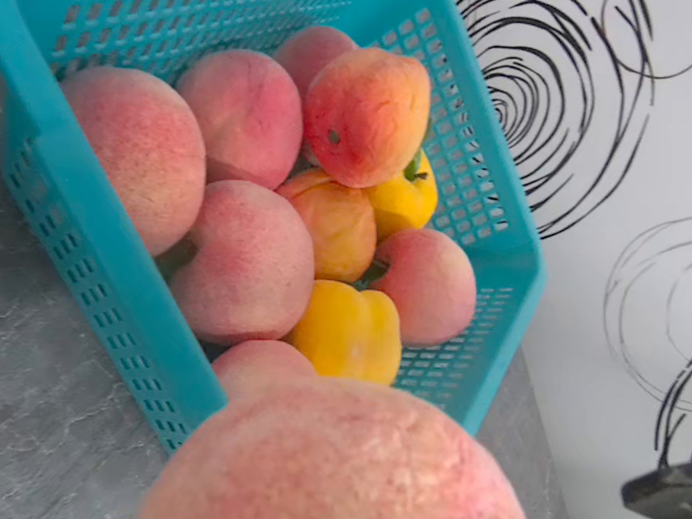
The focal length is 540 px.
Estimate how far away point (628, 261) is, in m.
0.610
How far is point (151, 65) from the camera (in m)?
0.271
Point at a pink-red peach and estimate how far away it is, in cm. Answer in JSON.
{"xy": [246, 279], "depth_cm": 24.9}
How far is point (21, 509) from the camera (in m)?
0.225
